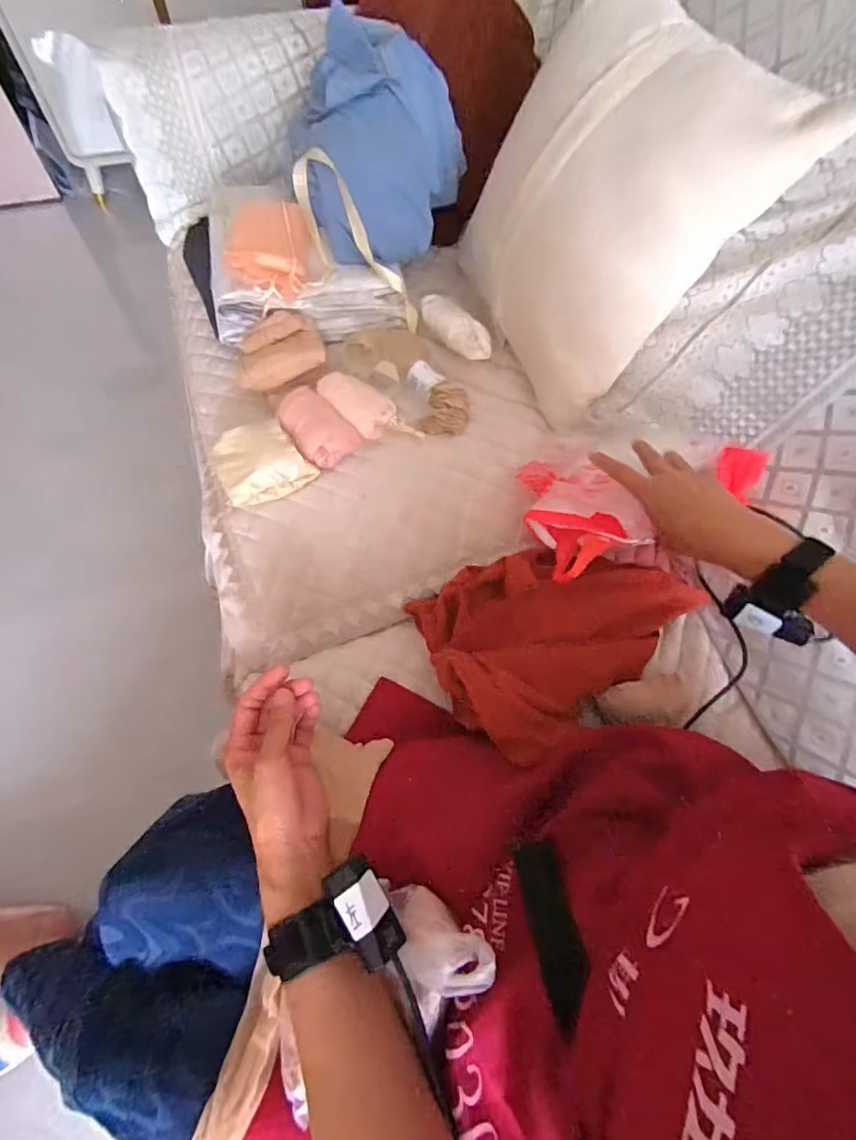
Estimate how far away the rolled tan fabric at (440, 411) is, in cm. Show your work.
Edges: (443, 381), (444, 435)
True size ≈ 7.3 cm
Size in pixels = sqrt((444 - 443)^2 + (435 - 381)^2) = 54 px
Focal length ≈ 510 px
Depth = focal length * true size / size in pixels = 510 * 7.3 / 54 = 68.9 cm
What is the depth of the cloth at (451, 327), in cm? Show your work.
Edges: (421, 301), (491, 356)
True size ≈ 12.7 cm
Size in pixels = sqrt((491 - 421)^2 + (356 - 301)^2) = 89 px
Depth = focal length * true size / size in pixels = 510 * 12.7 / 89 = 72.8 cm
